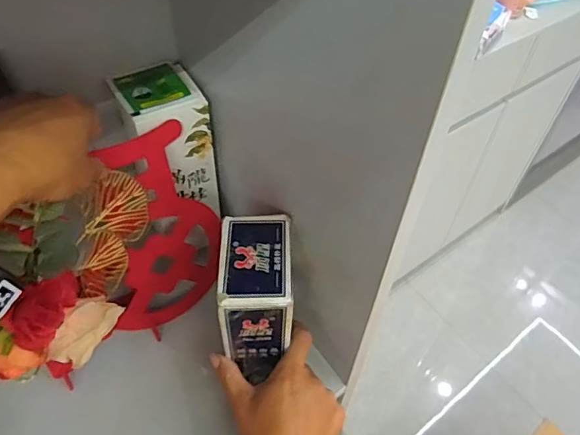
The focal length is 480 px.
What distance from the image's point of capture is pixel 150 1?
46.3 centimetres

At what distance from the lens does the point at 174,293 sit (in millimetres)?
563

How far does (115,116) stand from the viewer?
1.685 ft

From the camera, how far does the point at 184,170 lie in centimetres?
53.2

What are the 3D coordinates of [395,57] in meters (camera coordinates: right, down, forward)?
(0.057, -0.086, 0.250)

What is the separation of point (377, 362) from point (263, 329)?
1252mm

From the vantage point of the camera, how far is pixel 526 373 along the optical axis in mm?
1749

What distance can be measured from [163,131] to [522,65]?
0.989m

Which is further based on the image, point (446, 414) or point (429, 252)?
point (429, 252)

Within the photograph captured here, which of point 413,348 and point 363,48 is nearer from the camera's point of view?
point 363,48

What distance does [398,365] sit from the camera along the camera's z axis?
63.43 inches

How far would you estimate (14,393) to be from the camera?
0.532 m

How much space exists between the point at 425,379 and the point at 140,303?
1.313 m

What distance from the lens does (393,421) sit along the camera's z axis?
1.514 metres

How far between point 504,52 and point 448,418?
1.130 meters

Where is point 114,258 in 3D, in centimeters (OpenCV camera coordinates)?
(-17.5, 4.0, 49.6)

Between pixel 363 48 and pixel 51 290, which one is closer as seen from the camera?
pixel 363 48

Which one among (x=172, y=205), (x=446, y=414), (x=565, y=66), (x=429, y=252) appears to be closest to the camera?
(x=172, y=205)

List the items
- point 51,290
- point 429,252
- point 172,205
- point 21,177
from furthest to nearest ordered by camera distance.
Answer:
point 429,252
point 172,205
point 51,290
point 21,177

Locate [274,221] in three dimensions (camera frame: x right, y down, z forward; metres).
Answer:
(-0.014, 0.003, 0.456)

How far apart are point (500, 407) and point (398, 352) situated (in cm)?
34.7

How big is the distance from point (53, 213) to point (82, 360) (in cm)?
13.7

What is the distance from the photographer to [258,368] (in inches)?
20.86
